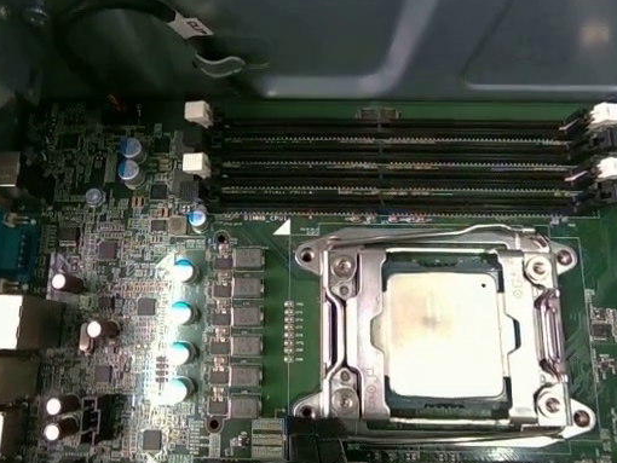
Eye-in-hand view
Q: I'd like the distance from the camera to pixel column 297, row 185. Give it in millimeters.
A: 182 mm
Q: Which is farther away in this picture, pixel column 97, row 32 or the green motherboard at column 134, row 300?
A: the green motherboard at column 134, row 300
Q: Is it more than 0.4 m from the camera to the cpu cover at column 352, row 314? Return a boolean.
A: false
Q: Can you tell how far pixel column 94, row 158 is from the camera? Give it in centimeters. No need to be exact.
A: 18 cm
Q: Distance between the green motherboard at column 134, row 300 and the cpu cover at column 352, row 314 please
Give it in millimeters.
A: 79 mm
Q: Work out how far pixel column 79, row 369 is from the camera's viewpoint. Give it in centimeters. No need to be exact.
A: 17 cm
